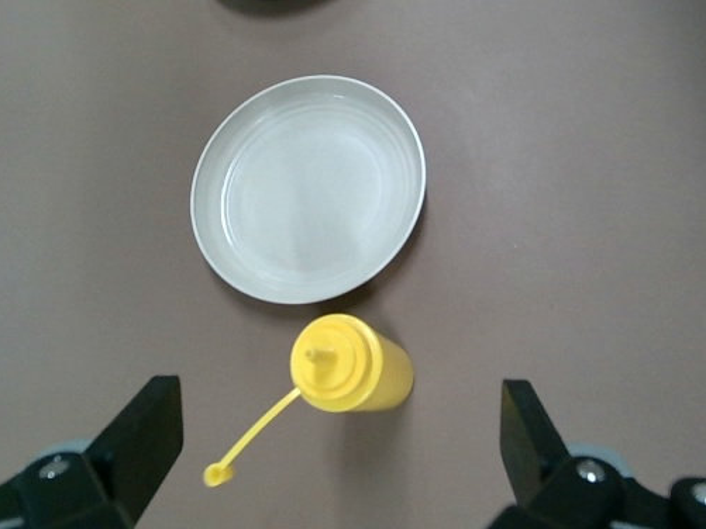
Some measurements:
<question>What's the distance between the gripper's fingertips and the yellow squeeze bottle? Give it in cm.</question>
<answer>About 9.5cm</answer>
